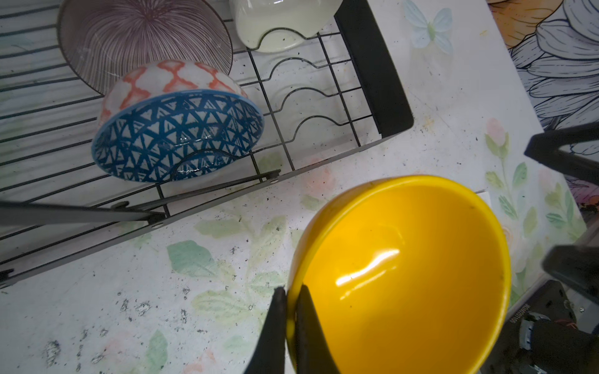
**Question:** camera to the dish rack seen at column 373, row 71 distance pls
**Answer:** About 0.241 m

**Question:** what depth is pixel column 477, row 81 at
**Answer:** About 0.360 m

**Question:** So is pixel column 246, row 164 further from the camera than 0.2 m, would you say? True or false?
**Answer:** True

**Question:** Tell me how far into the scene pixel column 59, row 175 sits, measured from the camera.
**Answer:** About 0.193 m

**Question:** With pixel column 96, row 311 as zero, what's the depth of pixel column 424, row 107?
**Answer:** About 0.133 m

